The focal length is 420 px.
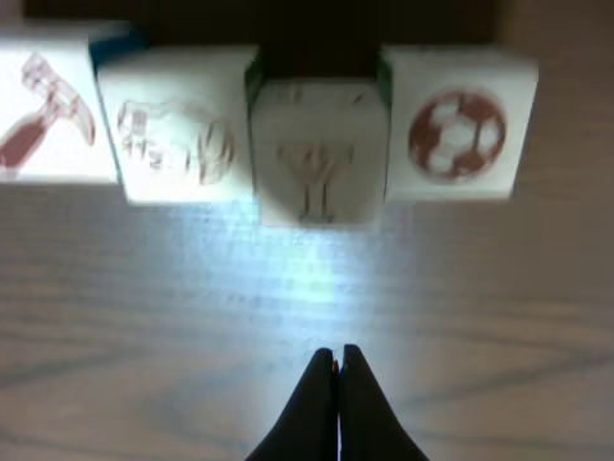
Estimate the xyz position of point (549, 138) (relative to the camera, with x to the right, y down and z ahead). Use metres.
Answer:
(0.071, -0.027, 0.117)

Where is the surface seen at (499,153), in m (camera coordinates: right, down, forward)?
(0.043, -0.017, 0.090)

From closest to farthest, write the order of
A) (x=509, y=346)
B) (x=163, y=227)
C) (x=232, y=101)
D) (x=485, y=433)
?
(x=232, y=101)
(x=163, y=227)
(x=509, y=346)
(x=485, y=433)

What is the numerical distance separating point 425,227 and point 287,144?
6.3cm

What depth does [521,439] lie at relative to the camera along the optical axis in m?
0.190

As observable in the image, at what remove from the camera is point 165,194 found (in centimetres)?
9.6

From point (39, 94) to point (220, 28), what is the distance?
0.146ft

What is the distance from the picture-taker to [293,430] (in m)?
0.062

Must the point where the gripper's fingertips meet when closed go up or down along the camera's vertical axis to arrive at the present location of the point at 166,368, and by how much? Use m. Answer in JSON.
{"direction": "down", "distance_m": 0.021}

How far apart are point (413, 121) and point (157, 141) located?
55 mm

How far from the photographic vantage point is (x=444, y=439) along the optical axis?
191 millimetres

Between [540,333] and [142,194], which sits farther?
[540,333]

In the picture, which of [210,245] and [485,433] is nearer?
[210,245]

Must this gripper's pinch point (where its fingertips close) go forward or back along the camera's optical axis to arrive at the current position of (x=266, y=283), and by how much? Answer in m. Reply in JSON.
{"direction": "forward", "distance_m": 0.052}

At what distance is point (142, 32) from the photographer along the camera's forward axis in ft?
0.351

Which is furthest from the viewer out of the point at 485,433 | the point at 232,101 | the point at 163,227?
the point at 485,433

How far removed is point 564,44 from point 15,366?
0.221 meters

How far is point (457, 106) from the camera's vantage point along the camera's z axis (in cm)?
8.5

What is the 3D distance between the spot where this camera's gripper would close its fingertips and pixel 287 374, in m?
0.080

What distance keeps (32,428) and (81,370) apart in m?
0.049

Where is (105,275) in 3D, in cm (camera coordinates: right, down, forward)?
(-6.9, 1.6, 14.7)

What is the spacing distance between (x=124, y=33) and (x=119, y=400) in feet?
0.486

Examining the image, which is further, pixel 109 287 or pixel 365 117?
pixel 109 287

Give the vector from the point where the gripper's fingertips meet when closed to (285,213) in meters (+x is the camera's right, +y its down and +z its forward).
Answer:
(-0.010, -0.039, 0.004)

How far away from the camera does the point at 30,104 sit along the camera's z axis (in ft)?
0.291

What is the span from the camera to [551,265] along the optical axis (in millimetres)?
140

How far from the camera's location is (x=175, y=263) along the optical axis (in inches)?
5.65
